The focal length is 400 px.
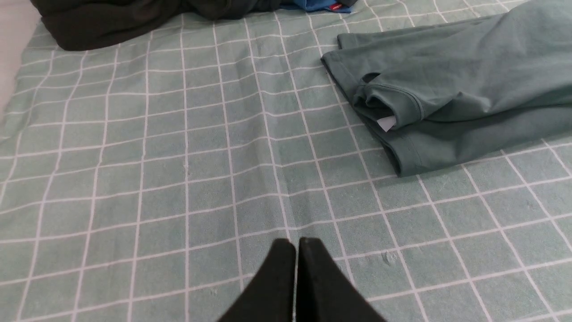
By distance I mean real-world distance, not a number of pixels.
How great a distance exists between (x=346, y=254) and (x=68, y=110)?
15.24 inches

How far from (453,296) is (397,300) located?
0.147 ft

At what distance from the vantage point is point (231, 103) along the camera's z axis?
19.57 inches

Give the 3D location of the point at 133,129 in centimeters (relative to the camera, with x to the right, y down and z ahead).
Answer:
(-18.3, -4.3, 47.9)

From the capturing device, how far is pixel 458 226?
36.6 cm

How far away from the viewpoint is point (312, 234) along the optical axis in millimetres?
369

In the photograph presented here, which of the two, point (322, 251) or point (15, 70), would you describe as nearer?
point (322, 251)

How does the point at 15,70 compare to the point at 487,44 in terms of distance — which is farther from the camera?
the point at 15,70

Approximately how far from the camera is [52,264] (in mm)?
371

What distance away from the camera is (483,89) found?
440 mm

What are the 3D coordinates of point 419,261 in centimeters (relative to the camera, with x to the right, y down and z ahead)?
(11.3, 8.2, 34.8)

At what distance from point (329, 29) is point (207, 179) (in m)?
0.300

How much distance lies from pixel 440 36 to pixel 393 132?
0.699ft

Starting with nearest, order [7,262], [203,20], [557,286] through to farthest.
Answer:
[557,286] → [7,262] → [203,20]

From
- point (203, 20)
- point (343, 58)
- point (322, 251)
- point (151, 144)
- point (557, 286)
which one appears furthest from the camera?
point (203, 20)

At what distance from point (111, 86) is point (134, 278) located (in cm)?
28.5

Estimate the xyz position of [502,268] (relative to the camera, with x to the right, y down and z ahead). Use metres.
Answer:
(0.179, 0.085, 0.339)

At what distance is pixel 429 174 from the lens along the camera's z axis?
40.7cm

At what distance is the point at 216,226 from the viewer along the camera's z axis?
38.4 centimetres

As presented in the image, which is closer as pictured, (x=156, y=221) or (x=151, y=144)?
(x=156, y=221)

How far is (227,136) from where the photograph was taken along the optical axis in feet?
1.517

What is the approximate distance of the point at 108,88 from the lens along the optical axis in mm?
531
